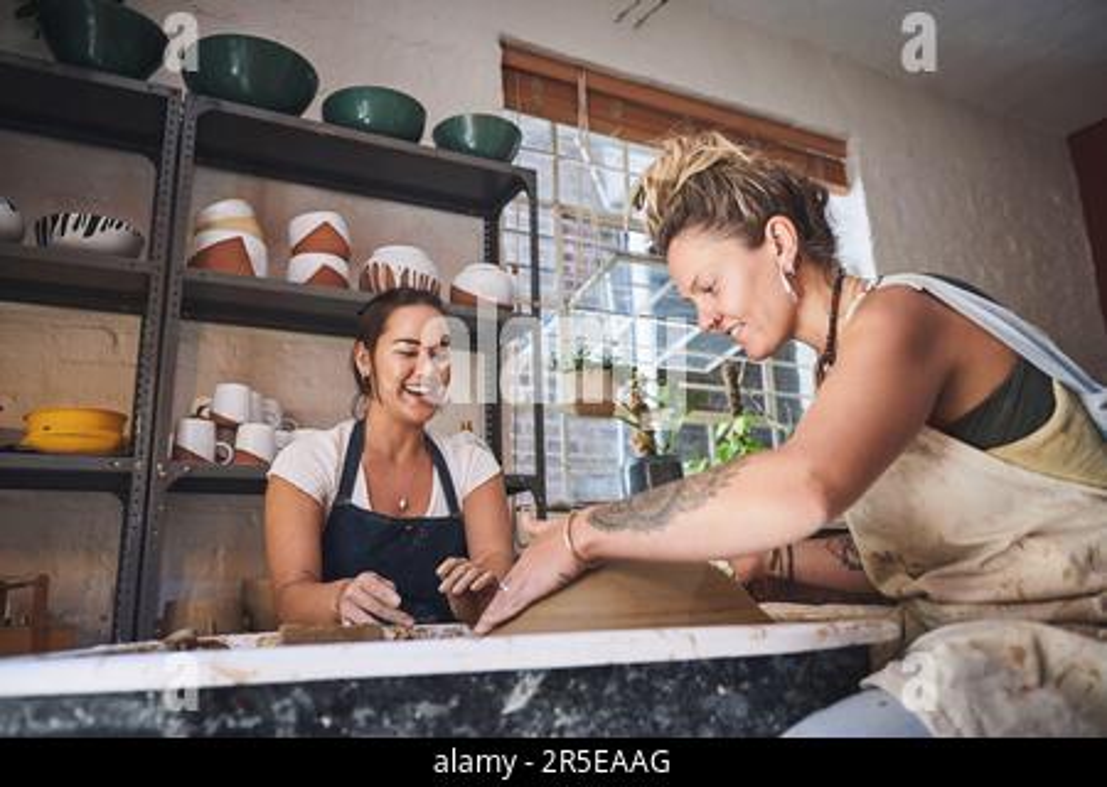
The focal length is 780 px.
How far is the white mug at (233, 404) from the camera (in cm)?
197.9
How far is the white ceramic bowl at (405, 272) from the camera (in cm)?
211.1
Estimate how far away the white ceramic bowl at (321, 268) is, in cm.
204.7
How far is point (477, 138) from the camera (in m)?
2.287
